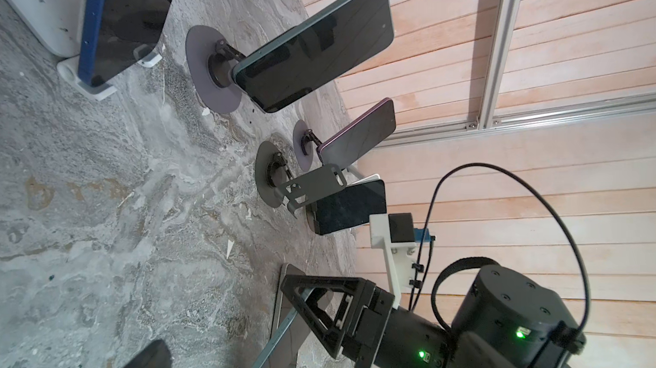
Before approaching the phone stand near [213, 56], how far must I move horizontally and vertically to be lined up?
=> 3.8 in left / 2.6 in up
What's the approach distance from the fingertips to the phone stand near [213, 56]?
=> 10.3 in
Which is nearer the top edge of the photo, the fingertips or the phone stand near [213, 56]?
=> the phone stand near [213, 56]
